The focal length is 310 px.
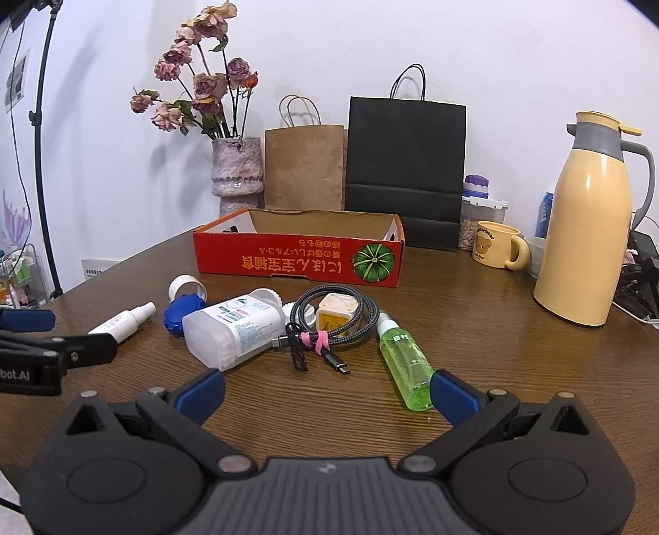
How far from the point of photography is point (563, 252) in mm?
361

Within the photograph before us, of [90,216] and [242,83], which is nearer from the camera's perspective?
[242,83]

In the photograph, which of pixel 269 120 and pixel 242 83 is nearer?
pixel 242 83

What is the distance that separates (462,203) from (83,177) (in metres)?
1.372

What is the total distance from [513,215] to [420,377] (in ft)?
2.216

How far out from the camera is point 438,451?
0.057 m

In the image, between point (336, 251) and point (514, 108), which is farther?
point (514, 108)

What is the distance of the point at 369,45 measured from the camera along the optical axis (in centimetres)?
64.9

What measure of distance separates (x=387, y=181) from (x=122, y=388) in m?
0.606

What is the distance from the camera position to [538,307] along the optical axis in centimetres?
40.5

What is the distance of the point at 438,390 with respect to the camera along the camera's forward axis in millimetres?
117

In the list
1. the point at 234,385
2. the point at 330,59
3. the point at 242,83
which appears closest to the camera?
the point at 234,385

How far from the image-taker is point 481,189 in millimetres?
618

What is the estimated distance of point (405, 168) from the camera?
636 millimetres

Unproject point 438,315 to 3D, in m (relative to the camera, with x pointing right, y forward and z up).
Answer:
(0.139, 0.381, -0.059)

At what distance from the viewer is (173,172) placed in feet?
2.905

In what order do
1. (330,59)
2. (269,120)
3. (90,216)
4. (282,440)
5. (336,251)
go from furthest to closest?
(90,216) → (269,120) → (330,59) → (336,251) → (282,440)

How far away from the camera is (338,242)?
44.3 centimetres

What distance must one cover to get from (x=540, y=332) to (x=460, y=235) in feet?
1.183

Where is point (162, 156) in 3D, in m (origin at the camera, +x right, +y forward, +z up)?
(-0.538, 0.875, 0.374)

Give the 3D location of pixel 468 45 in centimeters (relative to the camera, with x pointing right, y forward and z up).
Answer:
(34.4, 59.0, 57.2)

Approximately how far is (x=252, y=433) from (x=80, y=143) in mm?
1387
